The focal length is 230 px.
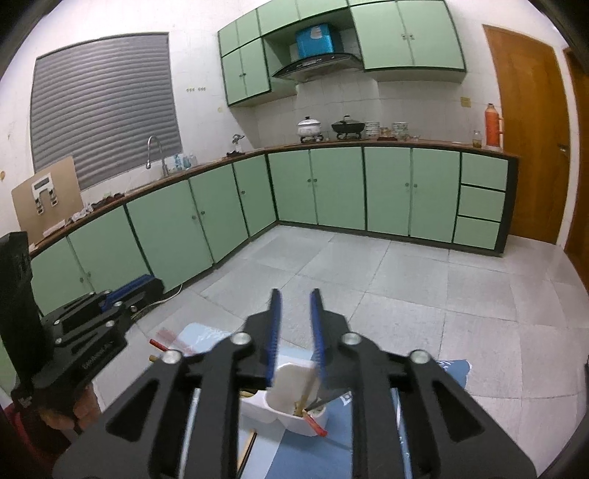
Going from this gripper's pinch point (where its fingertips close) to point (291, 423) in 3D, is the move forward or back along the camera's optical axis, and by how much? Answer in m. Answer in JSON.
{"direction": "forward", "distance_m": 0.088}

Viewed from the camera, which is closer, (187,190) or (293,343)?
(293,343)

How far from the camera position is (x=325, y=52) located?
4.748 ft

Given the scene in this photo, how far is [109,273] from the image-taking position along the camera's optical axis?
3.382 ft

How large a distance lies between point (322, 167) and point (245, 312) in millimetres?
1256

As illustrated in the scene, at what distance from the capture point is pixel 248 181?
1.905m

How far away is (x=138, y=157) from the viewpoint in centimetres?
148.7

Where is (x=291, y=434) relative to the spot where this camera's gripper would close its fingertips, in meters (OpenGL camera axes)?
(-0.008, -0.258, -0.122)

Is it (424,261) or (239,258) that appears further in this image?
(239,258)

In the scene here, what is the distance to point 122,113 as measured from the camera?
1.239 metres

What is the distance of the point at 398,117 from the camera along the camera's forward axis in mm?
1667

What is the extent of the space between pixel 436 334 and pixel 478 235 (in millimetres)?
913

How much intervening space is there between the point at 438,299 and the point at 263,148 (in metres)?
2.037

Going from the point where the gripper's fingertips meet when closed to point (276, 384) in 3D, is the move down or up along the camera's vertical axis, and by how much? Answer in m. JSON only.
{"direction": "down", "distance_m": 0.139}

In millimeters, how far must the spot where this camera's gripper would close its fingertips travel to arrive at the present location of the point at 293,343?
989

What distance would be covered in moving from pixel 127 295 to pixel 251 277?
1441mm

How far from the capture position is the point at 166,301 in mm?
1391

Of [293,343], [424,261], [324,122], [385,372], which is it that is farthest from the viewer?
[324,122]

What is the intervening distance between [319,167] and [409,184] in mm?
744

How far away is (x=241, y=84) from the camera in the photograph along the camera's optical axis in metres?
1.886

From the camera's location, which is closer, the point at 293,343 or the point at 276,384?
the point at 276,384

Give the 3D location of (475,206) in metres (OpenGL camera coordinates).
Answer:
(1.259, 0.240, -1.192)

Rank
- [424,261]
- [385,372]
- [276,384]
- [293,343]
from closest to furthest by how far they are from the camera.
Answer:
[385,372]
[276,384]
[293,343]
[424,261]

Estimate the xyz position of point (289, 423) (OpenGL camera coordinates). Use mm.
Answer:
(-8, -233, -220)

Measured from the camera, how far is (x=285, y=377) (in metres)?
0.249

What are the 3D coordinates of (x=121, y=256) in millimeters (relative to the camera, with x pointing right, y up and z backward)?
(-1078, -95, -1095)

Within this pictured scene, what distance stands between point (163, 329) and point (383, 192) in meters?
1.789
